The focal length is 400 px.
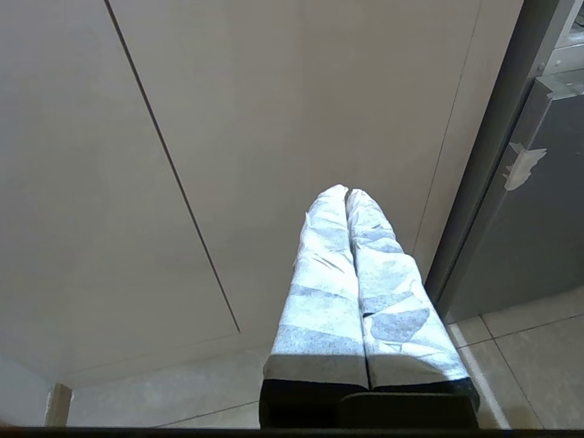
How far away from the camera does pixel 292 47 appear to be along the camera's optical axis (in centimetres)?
49.9

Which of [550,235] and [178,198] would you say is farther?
[550,235]

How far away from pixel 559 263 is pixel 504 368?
337 mm

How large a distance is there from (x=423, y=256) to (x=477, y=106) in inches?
16.88

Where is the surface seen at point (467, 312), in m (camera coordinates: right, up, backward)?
(0.507, -0.268, -1.135)

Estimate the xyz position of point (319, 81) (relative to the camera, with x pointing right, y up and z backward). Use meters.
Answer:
(0.037, 0.188, -0.545)

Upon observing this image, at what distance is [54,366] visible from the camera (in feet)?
3.353

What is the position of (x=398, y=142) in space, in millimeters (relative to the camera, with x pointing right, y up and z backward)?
(179, 130, -669)

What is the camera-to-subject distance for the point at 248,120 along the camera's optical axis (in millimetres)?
568

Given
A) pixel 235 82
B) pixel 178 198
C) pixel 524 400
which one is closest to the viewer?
pixel 235 82

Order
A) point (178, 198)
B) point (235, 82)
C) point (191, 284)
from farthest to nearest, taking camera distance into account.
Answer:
point (191, 284), point (178, 198), point (235, 82)

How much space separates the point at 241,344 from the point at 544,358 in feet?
2.867

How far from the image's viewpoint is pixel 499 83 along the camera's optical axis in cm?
64.8

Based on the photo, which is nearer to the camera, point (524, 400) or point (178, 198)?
point (178, 198)

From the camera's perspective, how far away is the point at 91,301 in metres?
0.827

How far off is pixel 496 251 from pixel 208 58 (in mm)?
726

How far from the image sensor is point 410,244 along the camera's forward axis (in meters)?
0.921

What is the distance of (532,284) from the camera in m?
1.085

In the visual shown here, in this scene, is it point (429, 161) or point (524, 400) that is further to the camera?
point (524, 400)

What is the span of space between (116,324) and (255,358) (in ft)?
1.414

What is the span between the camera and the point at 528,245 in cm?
89.2

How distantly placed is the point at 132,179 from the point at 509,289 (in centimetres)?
99.0

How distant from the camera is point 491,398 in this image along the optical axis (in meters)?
1.065
